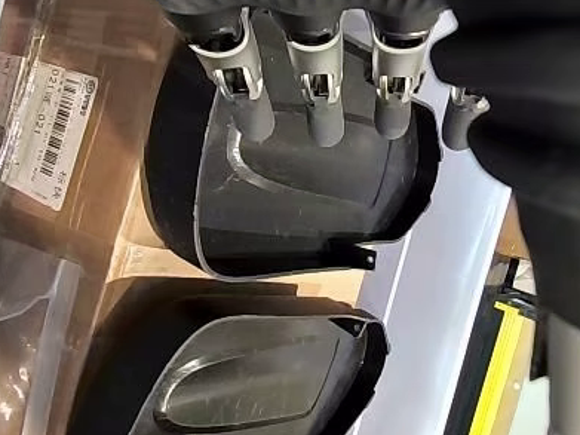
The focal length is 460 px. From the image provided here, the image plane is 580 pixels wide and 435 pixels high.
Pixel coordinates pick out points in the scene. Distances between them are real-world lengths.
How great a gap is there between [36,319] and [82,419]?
0.188 ft

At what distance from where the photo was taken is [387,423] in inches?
17.09

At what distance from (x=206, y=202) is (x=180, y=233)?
0.04 metres

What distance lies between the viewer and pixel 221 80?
0.15 metres

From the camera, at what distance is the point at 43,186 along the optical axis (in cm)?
27.1

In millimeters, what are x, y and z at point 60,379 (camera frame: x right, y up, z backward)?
(-111, -79, -241)

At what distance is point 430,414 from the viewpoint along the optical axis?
0.42 metres

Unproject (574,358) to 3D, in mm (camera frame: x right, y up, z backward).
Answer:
(39, -19, -59)

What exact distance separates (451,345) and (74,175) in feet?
1.12

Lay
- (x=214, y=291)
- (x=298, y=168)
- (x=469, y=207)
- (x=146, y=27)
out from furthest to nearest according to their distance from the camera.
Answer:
(x=469, y=207)
(x=298, y=168)
(x=214, y=291)
(x=146, y=27)

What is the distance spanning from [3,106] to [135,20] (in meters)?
0.11

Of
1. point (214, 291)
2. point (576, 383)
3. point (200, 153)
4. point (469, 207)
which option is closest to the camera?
point (576, 383)

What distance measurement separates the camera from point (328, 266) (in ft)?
1.01

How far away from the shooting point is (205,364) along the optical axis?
0.927 feet

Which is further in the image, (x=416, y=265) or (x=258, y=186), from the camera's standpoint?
(x=416, y=265)

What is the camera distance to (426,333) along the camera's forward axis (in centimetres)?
43.4

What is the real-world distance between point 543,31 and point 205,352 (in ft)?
0.87

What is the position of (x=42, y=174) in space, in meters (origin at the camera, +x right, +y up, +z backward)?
(-0.132, 0.023, -0.273)

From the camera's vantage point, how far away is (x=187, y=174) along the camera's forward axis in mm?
211

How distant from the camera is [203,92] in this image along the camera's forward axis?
0.687ft

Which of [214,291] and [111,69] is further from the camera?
[214,291]

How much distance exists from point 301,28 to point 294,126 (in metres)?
0.17

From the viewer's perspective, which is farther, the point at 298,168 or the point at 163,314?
the point at 298,168
